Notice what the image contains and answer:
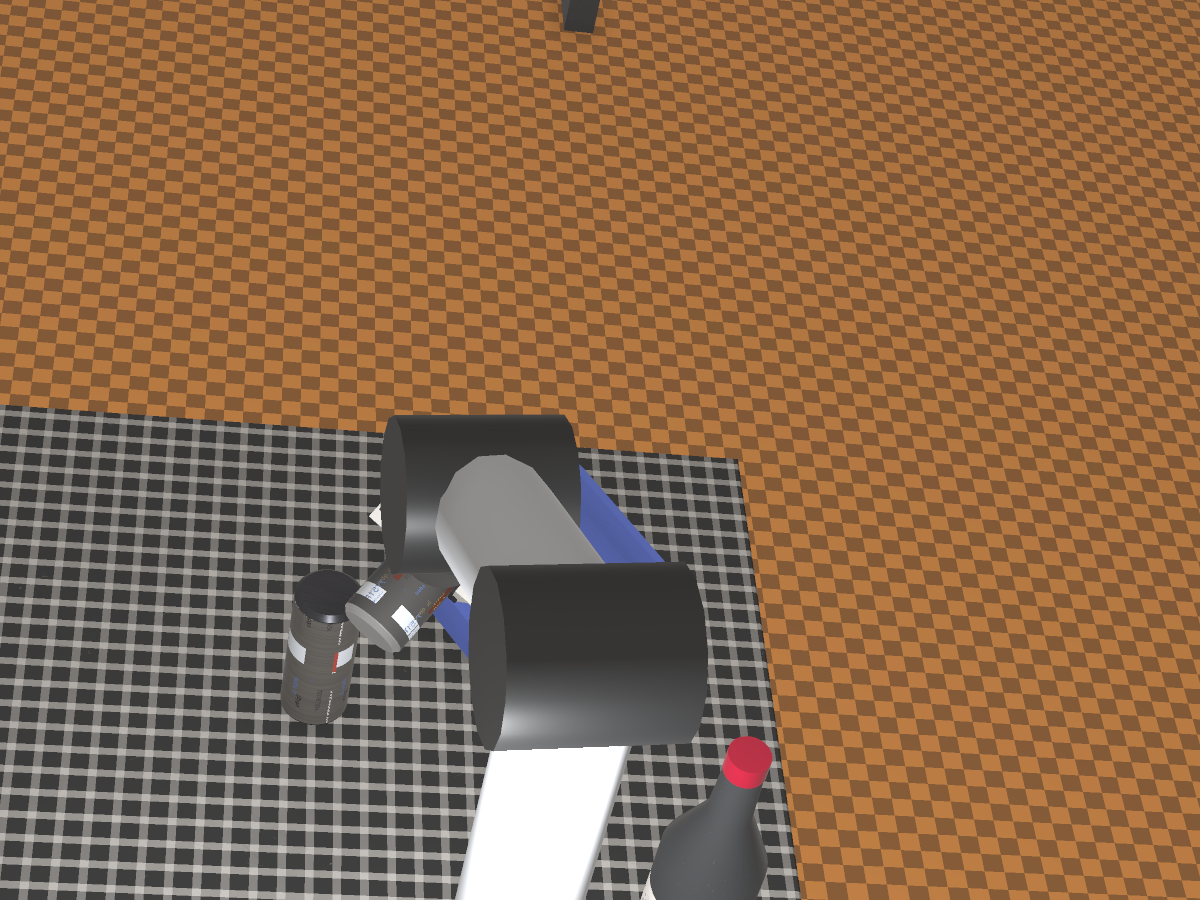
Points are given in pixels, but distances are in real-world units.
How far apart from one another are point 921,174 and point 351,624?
240.8 centimetres

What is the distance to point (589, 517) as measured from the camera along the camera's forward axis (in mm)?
2167

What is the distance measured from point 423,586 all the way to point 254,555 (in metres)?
0.291

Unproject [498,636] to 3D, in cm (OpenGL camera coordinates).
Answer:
(-5.5, -10.1, -134.9)

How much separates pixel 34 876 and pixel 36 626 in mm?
236

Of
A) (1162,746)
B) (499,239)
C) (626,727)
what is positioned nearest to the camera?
(626,727)

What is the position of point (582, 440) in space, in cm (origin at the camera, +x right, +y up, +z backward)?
(-2.5, 1.3, -354.4)

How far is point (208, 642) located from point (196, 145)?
196.1 cm

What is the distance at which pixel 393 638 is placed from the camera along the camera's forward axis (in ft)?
5.983

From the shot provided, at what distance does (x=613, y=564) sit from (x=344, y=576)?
0.553 metres

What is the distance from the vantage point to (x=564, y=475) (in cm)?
158.5

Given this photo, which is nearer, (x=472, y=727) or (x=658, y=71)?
(x=472, y=727)

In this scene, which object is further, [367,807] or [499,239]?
[499,239]

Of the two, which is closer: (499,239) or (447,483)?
(447,483)

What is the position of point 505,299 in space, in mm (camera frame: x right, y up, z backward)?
(-141, 224, -3720)

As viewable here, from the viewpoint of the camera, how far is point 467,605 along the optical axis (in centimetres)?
207.5

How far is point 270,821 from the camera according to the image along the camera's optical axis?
6.222ft

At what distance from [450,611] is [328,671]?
0.510ft

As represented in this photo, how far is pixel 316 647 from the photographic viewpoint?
1893mm

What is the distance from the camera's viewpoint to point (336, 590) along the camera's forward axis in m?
1.890

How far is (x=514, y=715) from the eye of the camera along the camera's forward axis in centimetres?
133.9

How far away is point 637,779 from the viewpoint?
1985 millimetres

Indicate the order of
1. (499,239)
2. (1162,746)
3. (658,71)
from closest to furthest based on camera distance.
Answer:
(1162,746), (499,239), (658,71)
